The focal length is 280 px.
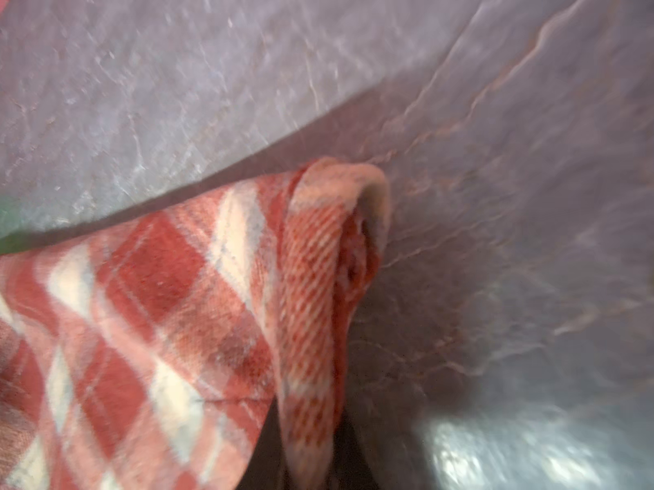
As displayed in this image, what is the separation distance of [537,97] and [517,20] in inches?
1.10

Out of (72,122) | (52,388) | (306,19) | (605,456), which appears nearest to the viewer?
(605,456)

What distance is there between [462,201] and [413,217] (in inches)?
0.72

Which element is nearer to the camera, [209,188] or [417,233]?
[417,233]

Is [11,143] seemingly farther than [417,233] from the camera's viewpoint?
Yes

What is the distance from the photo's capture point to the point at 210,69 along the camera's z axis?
153 millimetres

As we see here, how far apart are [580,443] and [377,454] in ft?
0.23

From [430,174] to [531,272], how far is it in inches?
1.88

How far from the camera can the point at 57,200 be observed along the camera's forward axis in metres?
0.21

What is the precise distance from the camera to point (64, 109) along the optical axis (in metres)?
0.21

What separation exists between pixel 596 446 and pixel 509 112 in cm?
10.7

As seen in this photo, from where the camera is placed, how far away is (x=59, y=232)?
20.8 centimetres

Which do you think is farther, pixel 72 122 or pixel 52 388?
pixel 72 122

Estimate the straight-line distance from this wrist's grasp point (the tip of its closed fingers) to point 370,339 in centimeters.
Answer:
4.1

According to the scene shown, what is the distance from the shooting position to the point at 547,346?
0.10m

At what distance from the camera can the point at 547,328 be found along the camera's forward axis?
0.10 m

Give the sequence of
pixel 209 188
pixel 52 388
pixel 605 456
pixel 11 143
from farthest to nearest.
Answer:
pixel 11 143
pixel 52 388
pixel 209 188
pixel 605 456

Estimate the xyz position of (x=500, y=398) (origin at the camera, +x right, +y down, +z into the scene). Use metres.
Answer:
(0.062, 0.052, 0.107)

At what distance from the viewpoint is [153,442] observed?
0.465ft

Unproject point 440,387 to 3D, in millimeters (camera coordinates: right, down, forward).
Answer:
(43, 52, 114)

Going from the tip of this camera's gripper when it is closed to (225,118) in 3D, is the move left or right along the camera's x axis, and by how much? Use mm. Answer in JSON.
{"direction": "left", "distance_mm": 47}

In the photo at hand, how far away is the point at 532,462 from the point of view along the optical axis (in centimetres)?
10.4

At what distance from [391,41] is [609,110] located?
0.08 metres

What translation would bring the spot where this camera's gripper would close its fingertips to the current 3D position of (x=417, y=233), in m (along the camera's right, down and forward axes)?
(0.046, -0.053, 0.021)

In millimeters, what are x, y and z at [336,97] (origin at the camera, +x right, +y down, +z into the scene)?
(4, -64, 128)

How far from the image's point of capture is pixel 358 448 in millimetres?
67

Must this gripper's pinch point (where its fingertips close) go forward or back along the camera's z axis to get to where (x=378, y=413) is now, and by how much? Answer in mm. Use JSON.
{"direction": "forward", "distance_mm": 27}
